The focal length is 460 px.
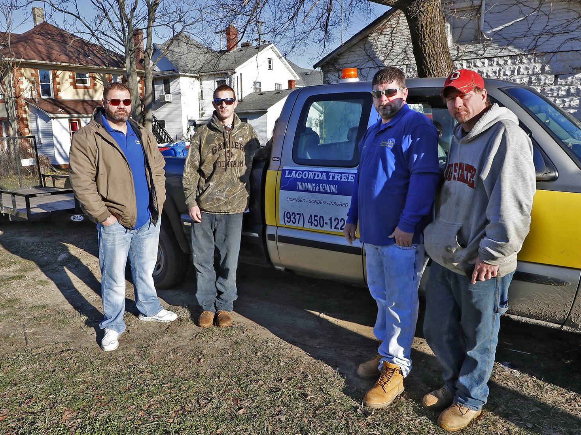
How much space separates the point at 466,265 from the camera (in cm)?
240

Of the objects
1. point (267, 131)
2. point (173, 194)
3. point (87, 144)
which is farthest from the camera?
point (267, 131)

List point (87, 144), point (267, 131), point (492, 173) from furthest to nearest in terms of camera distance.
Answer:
1. point (267, 131)
2. point (87, 144)
3. point (492, 173)

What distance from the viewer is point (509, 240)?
218cm

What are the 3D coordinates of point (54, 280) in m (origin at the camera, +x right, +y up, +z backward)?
(-2.74, -0.73, -5.37)

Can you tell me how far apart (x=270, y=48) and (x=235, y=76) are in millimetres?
4729

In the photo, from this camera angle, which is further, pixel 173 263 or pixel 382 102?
pixel 173 263

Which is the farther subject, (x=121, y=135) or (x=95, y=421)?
(x=121, y=135)

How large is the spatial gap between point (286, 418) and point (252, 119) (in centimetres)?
3019

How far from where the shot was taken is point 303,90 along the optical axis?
4.06 metres

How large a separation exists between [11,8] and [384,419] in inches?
1080

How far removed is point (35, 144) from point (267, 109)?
2350 centimetres

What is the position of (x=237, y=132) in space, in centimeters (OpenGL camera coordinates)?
(-46, 72, -396)

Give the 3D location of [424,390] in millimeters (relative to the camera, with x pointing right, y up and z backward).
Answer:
(883, -1145, -3065)

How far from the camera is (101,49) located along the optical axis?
87.9ft

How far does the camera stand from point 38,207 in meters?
6.89

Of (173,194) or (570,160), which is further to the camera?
(173,194)

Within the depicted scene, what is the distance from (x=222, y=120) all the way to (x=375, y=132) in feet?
5.15

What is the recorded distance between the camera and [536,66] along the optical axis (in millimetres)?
10298

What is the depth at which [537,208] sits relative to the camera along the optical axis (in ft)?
8.99

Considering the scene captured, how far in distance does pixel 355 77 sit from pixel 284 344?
7.58ft

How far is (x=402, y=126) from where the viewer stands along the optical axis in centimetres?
272

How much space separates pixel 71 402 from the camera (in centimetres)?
298
